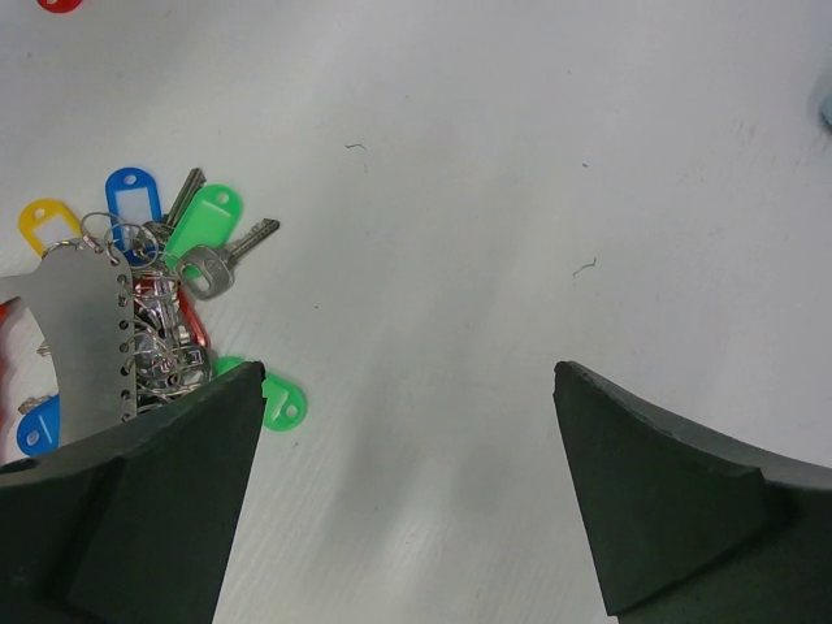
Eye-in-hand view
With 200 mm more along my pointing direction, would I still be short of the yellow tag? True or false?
false
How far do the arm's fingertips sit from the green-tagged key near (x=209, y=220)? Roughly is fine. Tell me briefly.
Estimated at 146 mm.
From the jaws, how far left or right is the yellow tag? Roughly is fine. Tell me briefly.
For the yellow tag: 169 mm to the left.
